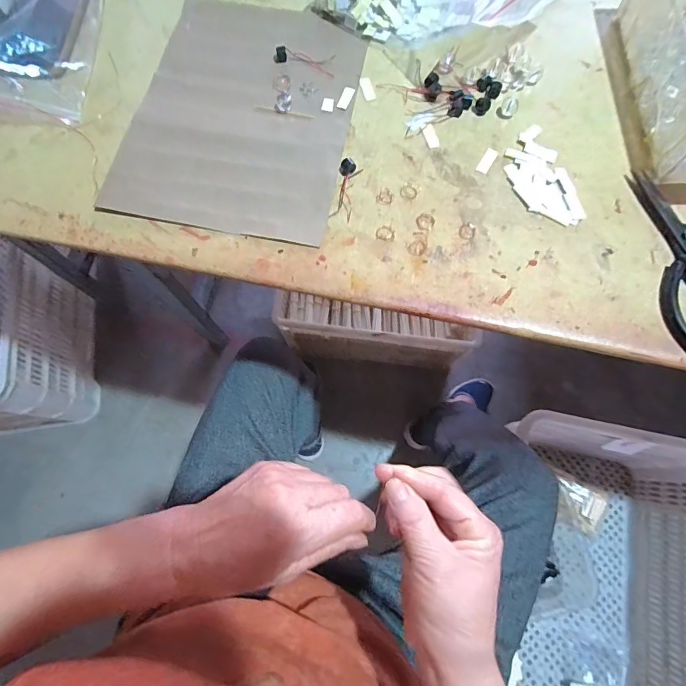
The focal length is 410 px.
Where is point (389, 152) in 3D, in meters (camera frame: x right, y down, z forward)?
(0.045, -0.182, 0.395)

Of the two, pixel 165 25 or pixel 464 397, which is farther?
pixel 464 397

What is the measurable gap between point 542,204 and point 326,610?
414mm

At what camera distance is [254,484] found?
0.273 meters

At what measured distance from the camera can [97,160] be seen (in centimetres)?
39.1

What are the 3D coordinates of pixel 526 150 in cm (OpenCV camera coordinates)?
(17.5, -18.3, 39.3)

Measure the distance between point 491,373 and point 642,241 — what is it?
2.543 ft

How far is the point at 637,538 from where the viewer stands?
0.944 meters

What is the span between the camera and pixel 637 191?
37.7cm

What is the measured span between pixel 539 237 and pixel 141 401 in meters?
1.037

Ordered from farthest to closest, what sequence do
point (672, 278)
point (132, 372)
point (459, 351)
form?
point (132, 372) > point (459, 351) > point (672, 278)

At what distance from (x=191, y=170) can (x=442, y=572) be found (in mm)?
370

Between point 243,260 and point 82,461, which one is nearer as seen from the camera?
point 243,260

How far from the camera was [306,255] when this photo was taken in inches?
14.07

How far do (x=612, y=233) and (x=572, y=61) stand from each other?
205 mm

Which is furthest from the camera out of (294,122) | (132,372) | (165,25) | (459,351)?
(132,372)

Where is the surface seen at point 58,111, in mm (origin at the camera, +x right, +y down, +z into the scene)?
(-284, -231, 413)

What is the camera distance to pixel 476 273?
355mm

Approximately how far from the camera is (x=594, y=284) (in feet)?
1.151

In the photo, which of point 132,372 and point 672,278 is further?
point 132,372

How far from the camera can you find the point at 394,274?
0.352 m

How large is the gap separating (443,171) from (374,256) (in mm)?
114

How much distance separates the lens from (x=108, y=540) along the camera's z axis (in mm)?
264
